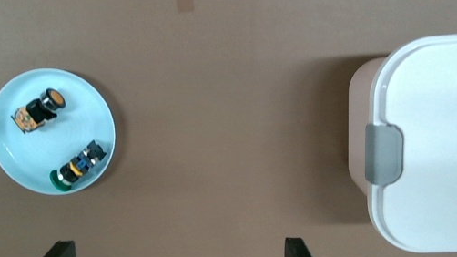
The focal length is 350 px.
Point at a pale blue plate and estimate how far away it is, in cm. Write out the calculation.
Location: (26, 156)
Edge pixels: (5, 85), (97, 178)
Apparent size = √((97 − 5)² + (178 − 85)²) = 131 px
Actual size ≈ 18.5 cm
Distance from the camera = focal length × actual size ÷ apparent size = 350 × 18.5 ÷ 131 = 49.4 cm
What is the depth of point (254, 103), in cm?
51.4
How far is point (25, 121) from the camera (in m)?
0.493
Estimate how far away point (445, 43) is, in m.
0.347
